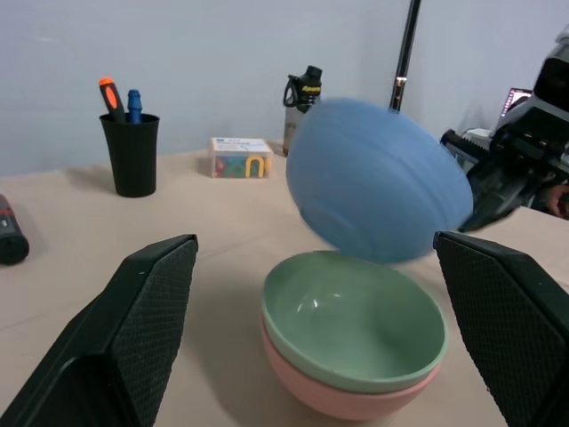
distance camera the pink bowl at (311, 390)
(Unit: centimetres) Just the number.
21.0
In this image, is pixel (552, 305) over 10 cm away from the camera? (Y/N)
N
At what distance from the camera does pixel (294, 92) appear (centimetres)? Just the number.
74.7
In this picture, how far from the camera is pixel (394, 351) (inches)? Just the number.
11.0
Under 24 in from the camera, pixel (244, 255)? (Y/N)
Y
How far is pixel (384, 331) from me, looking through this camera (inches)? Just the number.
11.7
